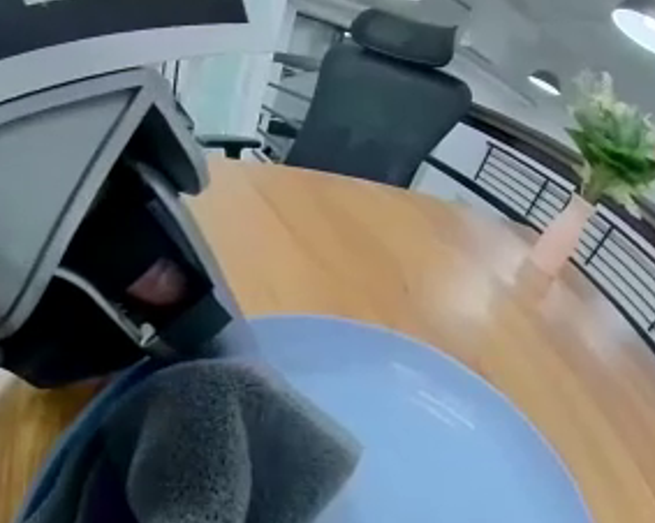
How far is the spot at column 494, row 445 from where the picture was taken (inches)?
approx. 7.3 inches
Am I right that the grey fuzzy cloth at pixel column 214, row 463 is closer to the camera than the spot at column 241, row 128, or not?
yes
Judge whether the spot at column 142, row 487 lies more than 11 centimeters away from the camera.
no
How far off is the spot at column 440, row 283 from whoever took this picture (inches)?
approx. 14.1 inches
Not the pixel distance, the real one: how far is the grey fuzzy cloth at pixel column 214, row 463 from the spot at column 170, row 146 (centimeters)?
approx. 7.7 centimeters
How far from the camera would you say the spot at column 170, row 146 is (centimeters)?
approx. 6.7 centimeters
